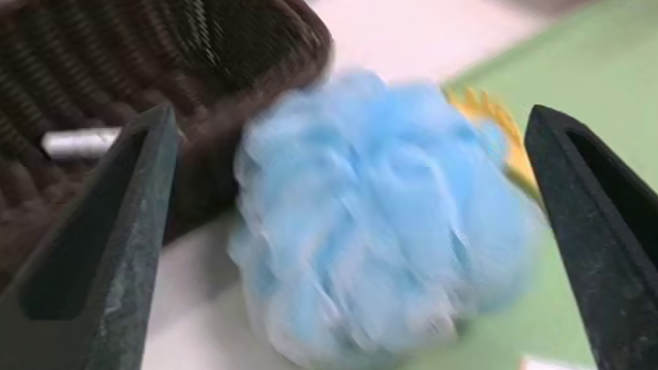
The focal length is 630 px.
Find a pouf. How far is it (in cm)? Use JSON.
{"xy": [374, 222], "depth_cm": 23.8}
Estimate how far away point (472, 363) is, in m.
0.28
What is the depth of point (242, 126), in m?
0.30
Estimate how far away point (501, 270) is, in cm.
24.0
